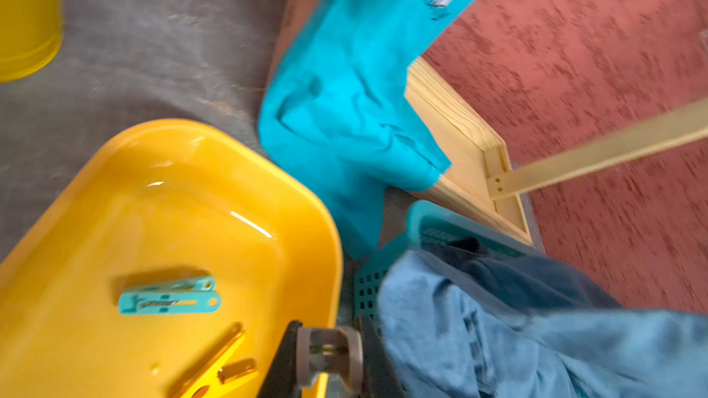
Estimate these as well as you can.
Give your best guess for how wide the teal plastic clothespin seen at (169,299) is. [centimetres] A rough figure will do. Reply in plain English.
In reality, the teal plastic clothespin seen at (169,299) is 2 centimetres wide.

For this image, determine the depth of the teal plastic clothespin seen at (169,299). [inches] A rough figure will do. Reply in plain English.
Looking through the camera, the teal plastic clothespin seen at (169,299) is about 7 inches away.

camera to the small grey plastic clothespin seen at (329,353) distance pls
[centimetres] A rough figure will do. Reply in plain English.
The camera is separated from the small grey plastic clothespin seen at (329,353) by 8 centimetres.

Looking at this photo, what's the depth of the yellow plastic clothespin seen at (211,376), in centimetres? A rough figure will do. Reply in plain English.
The z-distance from the camera to the yellow plastic clothespin seen at (211,376) is 18 centimetres.

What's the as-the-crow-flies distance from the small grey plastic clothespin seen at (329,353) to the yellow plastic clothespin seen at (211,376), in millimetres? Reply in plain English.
A straight line from the small grey plastic clothespin seen at (329,353) to the yellow plastic clothespin seen at (211,376) would be 149 millimetres long.

